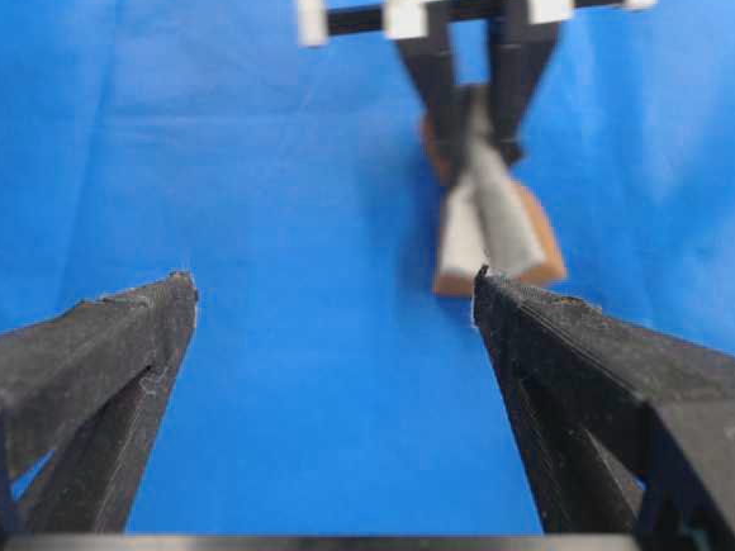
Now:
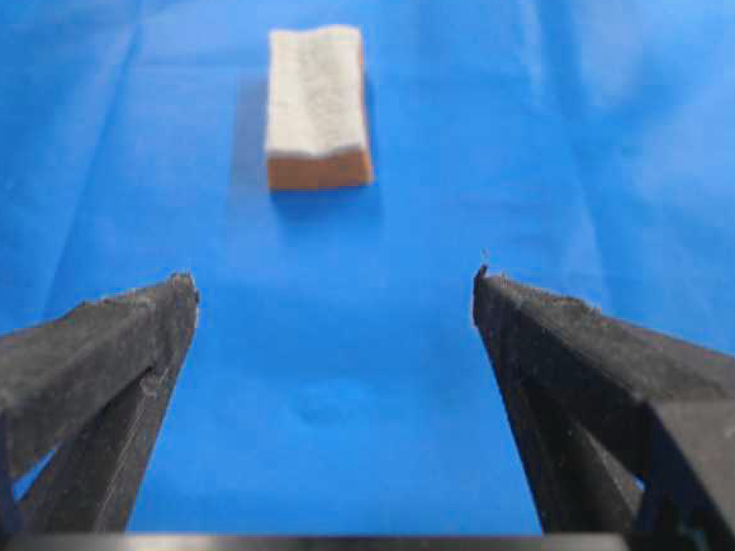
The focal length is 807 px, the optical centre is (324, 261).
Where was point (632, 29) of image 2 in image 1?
[706, 58]
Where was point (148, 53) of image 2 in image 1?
[124, 98]
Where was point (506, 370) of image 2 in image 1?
on the gripper
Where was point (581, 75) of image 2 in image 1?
[644, 127]
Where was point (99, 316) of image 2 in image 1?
on the gripper
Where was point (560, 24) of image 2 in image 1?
[618, 50]
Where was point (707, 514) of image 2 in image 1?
on the gripper
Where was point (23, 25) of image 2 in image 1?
out of view
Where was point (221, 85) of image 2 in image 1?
[212, 144]
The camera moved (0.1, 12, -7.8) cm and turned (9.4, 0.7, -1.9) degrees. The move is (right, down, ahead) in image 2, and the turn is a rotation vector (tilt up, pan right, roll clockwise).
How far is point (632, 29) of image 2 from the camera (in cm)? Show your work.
Same point in image 1: (706, 58)
Lens distortion: small
Without the rotation = (706, 58) rotated by (-9.4, -0.7, 1.9) degrees = (689, 207)
Disparity in y = 207 - 29 = 178 px
Pixels from centre = 207 - 261 = -54 px
Depth = (focal length * move down - pixels from centre * move ahead) / disparity = (807 * 12 - (-54) * (-7.8)) / 178 = (9684 - 421.2) / 178 = 9262.8 / 178 = 52.0 cm
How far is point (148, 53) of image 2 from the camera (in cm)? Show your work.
Same point in image 1: (124, 98)
Lens distortion: small
Without the rotation = (124, 98) rotated by (-9.4, -0.7, 1.9) degrees = (121, 226)
Disparity in y = 226 - 53 = 173 px
Pixels from centre = 226 - 261 = -35 px
Depth = (focal length * move down - pixels from centre * move ahead) / disparity = (807 * 12 - (-35) * (-7.8)) / 173 = (9684 - 273) / 173 = 9411 / 173 = 54.4 cm
